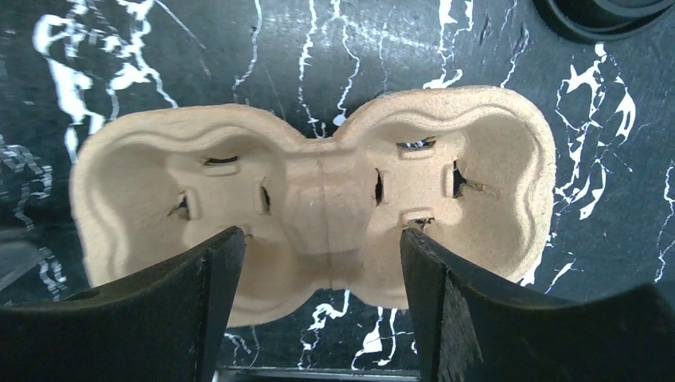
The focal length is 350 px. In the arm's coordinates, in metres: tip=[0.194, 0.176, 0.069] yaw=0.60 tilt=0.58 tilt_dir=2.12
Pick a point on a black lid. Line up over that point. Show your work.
Black lid: at (587, 20)
Going straight down, the gripper lands at: (319, 235)
Error right in the image ≈ 0.138 m
Error up in the image ≈ 0.095 m
Image right, in the arm's axes = (cos(yaw), sin(yaw)) = (cos(0.60), sin(0.60)) = (0.825, 0.565)
Image up, in the arm's axes = (-sin(yaw), cos(yaw)) = (-0.565, 0.825)
Move = error right · image right + error up · image up = 0.138 · (0.825, 0.565) + 0.095 · (-0.565, 0.825) = (0.060, 0.156) m
Target = tip + move = (0.194, 0.176) + (0.060, 0.156) = (0.254, 0.332) m
Distance to move = √(0.060² + 0.156²) = 0.167 m
Lined up to begin with (within 0.02 m)? 0.167 ≥ 0.02, so no
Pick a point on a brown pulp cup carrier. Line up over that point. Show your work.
Brown pulp cup carrier: at (186, 171)
Going straight down, the gripper lands at: (319, 235)
Error right in the image ≈ -0.068 m
Error up in the image ≈ 0.021 m
Image right, in the arm's axes = (cos(yaw), sin(yaw)) = (cos(0.60), sin(0.60)) = (0.825, 0.565)
Image up, in the arm's axes = (-sin(yaw), cos(yaw)) = (-0.565, 0.825)
Move = error right · image right + error up · image up = -0.068 · (0.825, 0.565) + 0.021 · (-0.565, 0.825) = (-0.068, -0.021) m
Target = tip + move = (0.194, 0.176) + (-0.068, -0.021) = (0.126, 0.155) m
Distance to move = √((-0.068)² + (-0.021)²) = 0.071 m
Lined up to begin with (within 0.02 m)? 0.071 ≥ 0.02, so no
